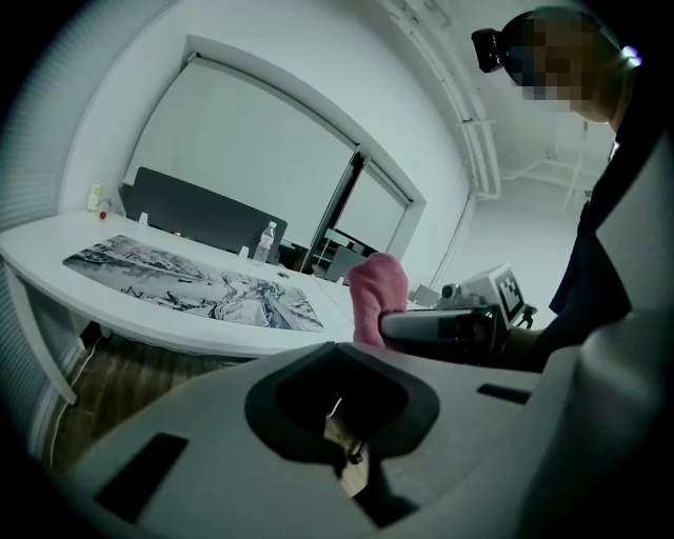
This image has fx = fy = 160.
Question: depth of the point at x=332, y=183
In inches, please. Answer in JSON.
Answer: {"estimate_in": 41.2}

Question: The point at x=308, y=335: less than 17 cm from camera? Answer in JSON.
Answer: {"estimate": false}

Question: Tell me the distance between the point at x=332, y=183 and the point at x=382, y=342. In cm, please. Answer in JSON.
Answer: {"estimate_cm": 112.5}

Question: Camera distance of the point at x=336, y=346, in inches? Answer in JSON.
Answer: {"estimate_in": 3.9}

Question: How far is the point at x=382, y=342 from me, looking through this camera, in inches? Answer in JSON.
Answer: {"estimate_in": 5.4}

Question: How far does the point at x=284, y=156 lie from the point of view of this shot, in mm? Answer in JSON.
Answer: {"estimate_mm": 825}

